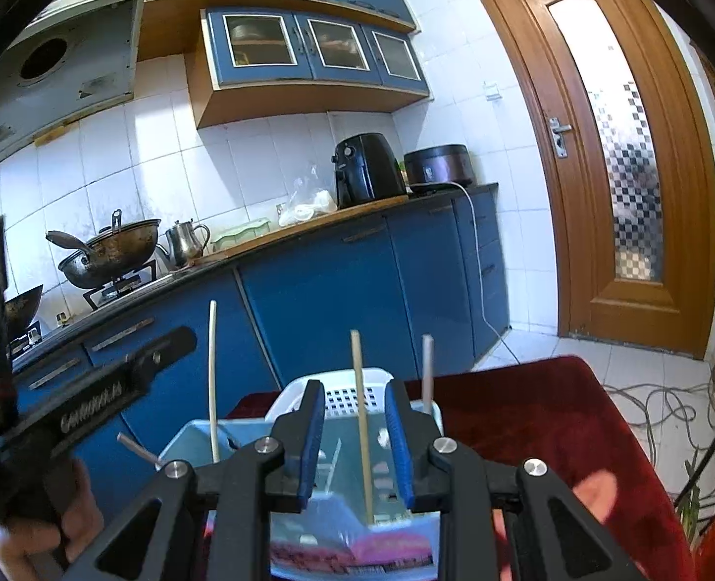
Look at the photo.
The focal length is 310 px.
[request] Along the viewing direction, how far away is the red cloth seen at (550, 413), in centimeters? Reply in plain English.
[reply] The camera sees the red cloth seen at (550, 413) at a depth of 27.2cm.
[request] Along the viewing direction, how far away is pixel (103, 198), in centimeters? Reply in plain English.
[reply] The camera sees pixel (103, 198) at a depth of 75.4cm.
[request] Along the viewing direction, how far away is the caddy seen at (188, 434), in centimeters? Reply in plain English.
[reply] The camera sees the caddy seen at (188, 434) at a depth of 19.3cm.
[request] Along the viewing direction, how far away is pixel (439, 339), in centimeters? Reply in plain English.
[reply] The camera sees pixel (439, 339) at a depth of 109.1cm.
